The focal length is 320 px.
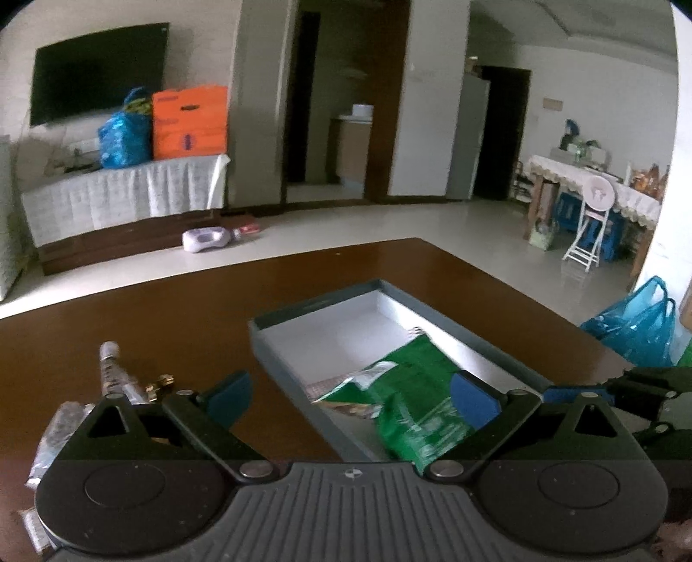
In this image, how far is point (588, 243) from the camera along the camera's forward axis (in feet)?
7.99

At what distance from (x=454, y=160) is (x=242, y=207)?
7.457ft

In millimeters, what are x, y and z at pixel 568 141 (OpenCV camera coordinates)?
(2732, -1916, 3045)

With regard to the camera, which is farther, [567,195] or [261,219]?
[567,195]

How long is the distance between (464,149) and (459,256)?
1848mm

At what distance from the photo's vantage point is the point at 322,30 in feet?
8.86

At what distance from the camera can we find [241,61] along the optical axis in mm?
1610

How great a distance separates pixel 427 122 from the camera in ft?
8.78

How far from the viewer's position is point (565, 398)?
0.620 feet

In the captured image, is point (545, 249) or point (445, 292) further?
point (545, 249)

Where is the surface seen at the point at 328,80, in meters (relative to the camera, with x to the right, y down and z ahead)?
(-0.269, -2.414, 3.071)

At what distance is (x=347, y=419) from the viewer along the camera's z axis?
0.25 metres

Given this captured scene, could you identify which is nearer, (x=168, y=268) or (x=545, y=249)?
(x=168, y=268)

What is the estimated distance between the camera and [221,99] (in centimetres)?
135.0

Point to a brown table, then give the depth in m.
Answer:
(152, 329), 0.329 m

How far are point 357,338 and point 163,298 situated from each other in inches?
10.56

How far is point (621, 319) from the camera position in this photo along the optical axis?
28.16 inches

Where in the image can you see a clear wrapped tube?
(113, 372)

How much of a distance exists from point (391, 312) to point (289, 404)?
17.4cm
